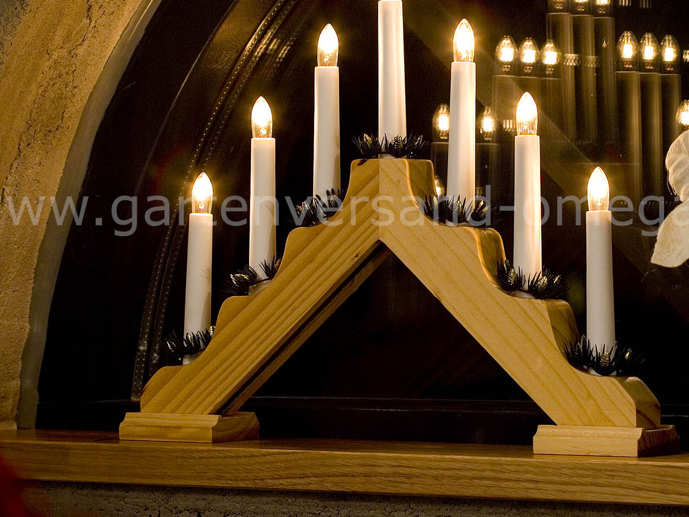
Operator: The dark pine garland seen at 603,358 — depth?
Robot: Approximately 106.0 cm
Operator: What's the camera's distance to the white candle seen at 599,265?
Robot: Approximately 108.8 cm
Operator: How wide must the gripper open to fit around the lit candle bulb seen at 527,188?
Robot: Approximately 1.8 cm
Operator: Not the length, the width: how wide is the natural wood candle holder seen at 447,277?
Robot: Approximately 32.8 cm
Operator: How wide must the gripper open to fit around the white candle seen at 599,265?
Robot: Approximately 1.9 cm
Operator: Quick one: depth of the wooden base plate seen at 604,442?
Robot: Approximately 103.3 cm
